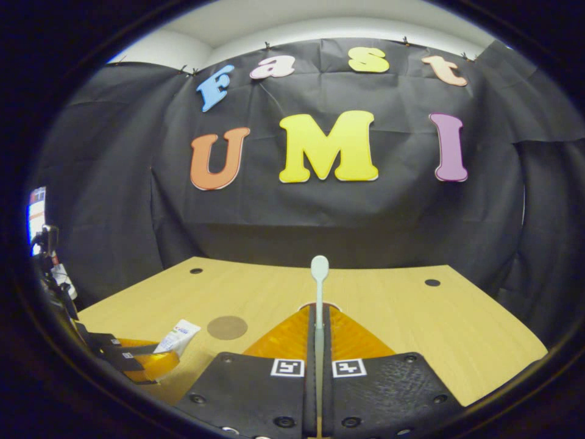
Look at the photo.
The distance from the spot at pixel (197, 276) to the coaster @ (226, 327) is 33.3 centimeters.
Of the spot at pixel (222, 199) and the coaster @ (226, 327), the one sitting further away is the spot at pixel (222, 199).
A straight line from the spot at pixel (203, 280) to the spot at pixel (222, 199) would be 36.9 centimeters long.
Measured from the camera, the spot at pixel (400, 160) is 58.2 centimeters away.
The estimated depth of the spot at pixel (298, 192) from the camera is 69.9 centimeters.
